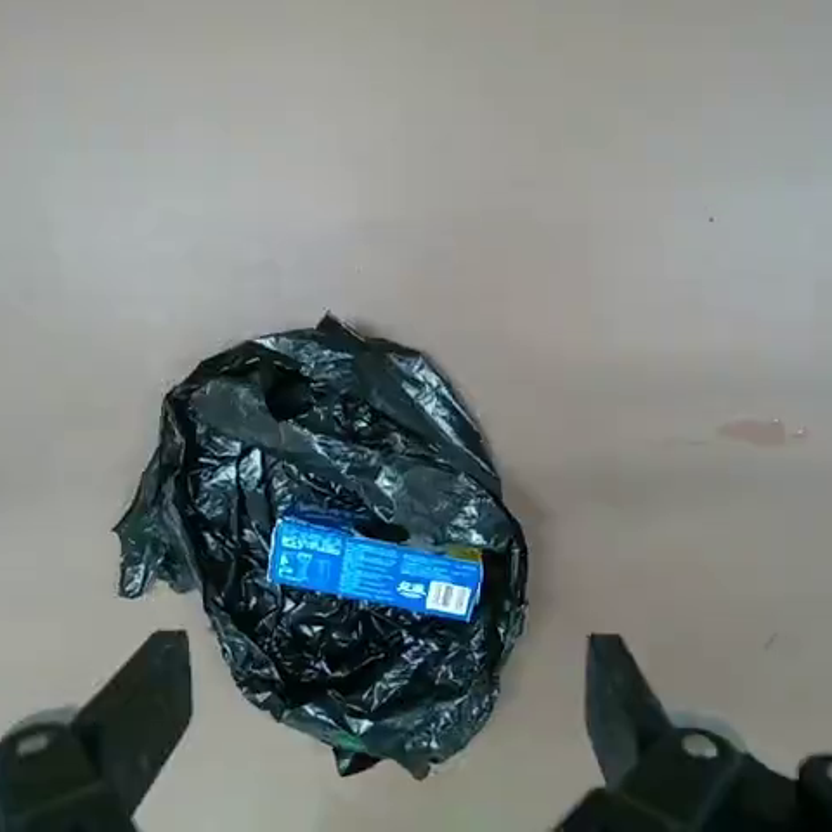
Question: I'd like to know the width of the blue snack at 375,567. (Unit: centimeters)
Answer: It measures about 5.1 centimeters.

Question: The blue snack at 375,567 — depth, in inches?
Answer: Close to 22.1 inches.

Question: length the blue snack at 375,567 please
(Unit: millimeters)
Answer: Looks like 177 millimeters.

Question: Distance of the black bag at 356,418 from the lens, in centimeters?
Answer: That's 51.6 centimeters.

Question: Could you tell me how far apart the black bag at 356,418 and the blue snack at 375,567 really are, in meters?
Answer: I'd say 0.133 meters.

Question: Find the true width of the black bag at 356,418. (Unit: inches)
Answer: About 14.7 inches, judging by the image.

